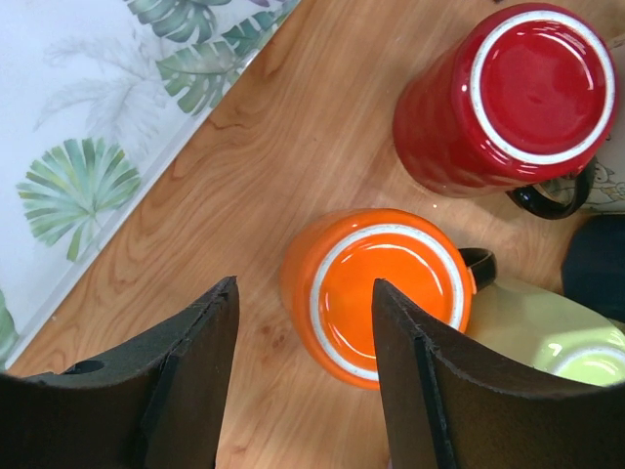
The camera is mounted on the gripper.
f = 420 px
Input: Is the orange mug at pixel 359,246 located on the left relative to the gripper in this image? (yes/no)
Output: no
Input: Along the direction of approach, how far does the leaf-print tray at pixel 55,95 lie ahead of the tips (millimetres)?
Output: About 136 millimetres.
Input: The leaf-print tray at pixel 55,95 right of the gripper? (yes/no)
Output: no
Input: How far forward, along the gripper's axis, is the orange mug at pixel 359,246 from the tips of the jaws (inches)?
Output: 1.3 inches more.
